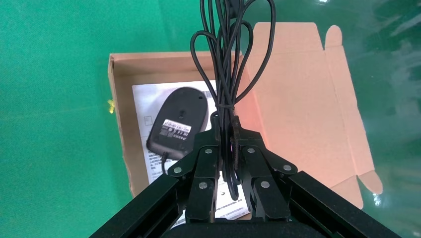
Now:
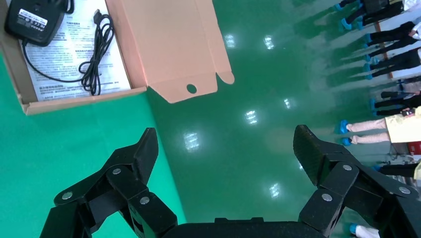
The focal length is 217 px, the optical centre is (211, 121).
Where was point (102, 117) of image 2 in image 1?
out of view
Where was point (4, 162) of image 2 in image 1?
out of view
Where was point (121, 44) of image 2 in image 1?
hidden
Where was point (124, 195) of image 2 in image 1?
on the gripper
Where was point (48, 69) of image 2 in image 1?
hidden
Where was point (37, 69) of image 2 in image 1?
hidden
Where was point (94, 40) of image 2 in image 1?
hidden
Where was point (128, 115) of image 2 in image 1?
out of view
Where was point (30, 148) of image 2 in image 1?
out of view
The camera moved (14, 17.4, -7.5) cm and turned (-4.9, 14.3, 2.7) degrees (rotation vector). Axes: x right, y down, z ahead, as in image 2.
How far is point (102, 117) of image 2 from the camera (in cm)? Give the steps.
Match in image 1: out of view, so can't triangulate
Depth by eye ≈ 38.7 cm
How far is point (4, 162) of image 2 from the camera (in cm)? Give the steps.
Match in image 1: out of view, so can't triangulate
Depth by eye ≈ 29.6 cm
